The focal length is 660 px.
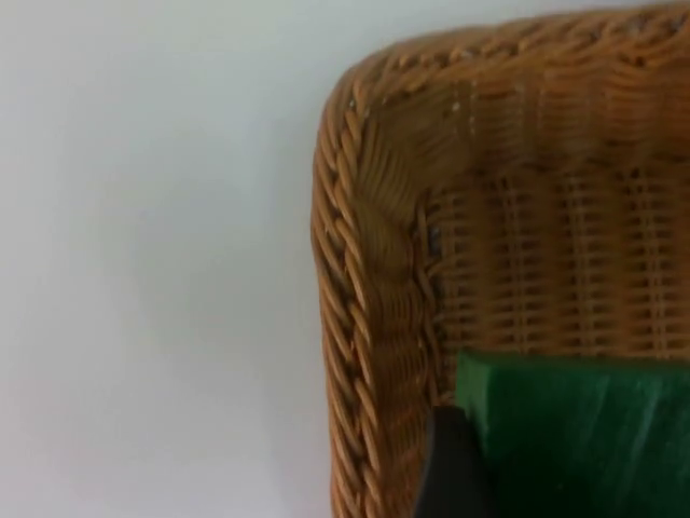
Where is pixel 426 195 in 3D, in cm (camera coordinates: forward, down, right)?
(24.5, -2.8, 2.9)

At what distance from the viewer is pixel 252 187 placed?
0.266m

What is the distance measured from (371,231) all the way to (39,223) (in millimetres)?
149

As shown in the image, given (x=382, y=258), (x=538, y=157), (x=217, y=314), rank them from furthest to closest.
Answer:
(x=217, y=314), (x=538, y=157), (x=382, y=258)

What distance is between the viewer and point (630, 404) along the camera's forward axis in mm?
98

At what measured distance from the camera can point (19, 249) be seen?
10.74 inches

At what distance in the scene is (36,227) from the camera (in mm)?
273

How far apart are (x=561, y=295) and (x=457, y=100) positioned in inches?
3.27

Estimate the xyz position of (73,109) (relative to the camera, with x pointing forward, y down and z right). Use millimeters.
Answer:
(277, -67, -114)

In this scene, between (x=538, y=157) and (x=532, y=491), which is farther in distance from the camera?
(x=538, y=157)

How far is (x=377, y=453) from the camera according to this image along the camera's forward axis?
19.3cm

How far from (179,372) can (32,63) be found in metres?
0.145

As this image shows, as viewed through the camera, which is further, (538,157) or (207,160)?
(207,160)

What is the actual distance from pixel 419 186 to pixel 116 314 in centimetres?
13.1

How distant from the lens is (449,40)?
20.1 centimetres

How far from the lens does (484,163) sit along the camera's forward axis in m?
0.243

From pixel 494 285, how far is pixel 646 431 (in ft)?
0.486

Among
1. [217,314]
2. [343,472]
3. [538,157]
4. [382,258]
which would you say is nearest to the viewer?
[343,472]

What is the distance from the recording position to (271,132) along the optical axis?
268 mm

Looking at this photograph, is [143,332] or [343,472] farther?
[143,332]

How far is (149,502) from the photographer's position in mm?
257

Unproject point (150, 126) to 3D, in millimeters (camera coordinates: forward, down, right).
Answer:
(273, -59, -82)

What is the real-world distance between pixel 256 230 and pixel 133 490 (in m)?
0.111
